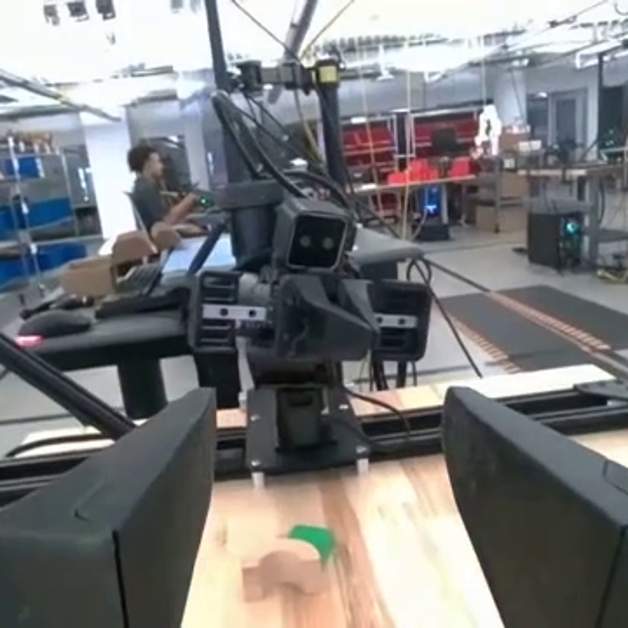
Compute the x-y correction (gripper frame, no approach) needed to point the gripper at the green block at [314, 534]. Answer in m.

0.021 m right and 0.280 m down

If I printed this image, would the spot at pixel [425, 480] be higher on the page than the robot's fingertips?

no

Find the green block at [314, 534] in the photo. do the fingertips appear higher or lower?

higher

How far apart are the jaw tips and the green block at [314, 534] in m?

0.397 m

